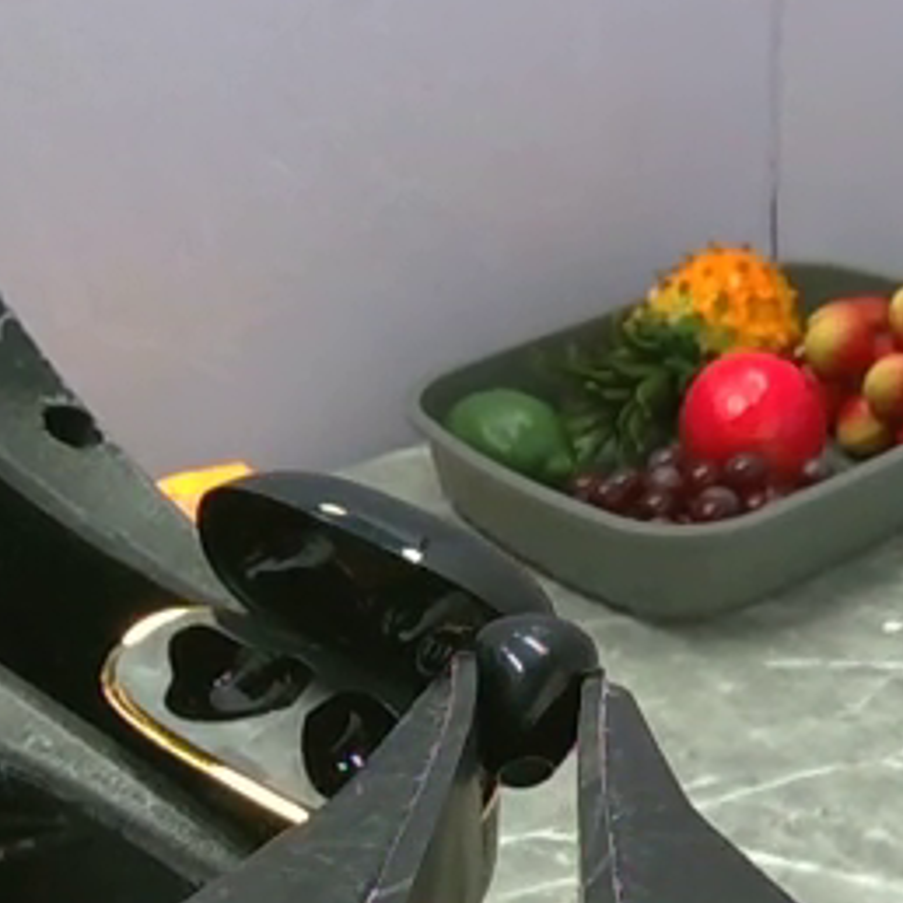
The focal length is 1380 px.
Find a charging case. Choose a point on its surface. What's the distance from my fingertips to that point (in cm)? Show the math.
Where the fingertips would meet: pixel (529, 720), depth ≈ 14.9 cm
Charging case: pixel (278, 694), depth ≈ 17.1 cm
Ahead = object depth - fingertip depth = 17.1 - 14.9 = 2.2 cm
Right of the fingertips ≈ -3.2 cm
Down from the fingertips ≈ 0.0 cm
Distance = √(ahead² + right² + down²) = √(2.2² + (-3.2)² + 0.0²) = 3.9 cm
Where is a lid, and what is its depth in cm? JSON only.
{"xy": [330, 558], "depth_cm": 17.0}
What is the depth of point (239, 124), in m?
0.752
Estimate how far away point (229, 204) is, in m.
0.766
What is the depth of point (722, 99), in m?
0.941
